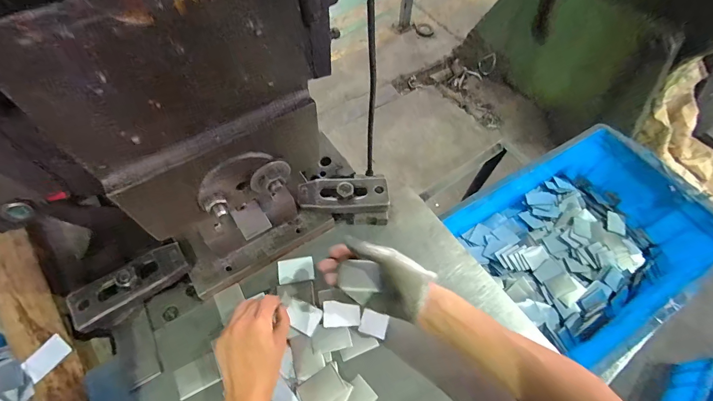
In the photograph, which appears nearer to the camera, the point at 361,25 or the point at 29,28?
the point at 29,28

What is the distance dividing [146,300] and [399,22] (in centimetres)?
214.2

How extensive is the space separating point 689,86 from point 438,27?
136.2cm

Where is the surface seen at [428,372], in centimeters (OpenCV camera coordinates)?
(8.8, 20.9, 42.6)

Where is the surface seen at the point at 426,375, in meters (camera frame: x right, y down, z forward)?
(0.085, 0.213, 0.426)

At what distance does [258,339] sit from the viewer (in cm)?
35.4

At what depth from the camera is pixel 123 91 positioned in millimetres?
204

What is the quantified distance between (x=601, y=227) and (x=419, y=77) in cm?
145.9

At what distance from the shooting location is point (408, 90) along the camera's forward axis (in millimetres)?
1884

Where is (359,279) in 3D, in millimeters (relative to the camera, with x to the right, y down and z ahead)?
(3, 93, 411)

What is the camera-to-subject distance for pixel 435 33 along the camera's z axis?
7.251 ft

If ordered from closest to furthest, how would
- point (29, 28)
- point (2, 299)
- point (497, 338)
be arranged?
point (29, 28) < point (497, 338) < point (2, 299)

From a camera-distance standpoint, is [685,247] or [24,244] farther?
[685,247]

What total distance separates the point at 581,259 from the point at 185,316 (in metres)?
0.692

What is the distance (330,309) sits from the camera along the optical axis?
456 mm

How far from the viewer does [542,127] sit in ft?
5.796

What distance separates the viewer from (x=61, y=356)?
1.429ft

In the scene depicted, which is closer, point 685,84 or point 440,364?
point 440,364

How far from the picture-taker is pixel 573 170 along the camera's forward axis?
0.801 meters

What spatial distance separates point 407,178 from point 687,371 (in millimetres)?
1127

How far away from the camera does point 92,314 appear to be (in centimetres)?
41.8

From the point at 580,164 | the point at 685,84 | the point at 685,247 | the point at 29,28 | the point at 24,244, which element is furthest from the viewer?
the point at 685,84

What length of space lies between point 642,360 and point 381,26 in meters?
2.097
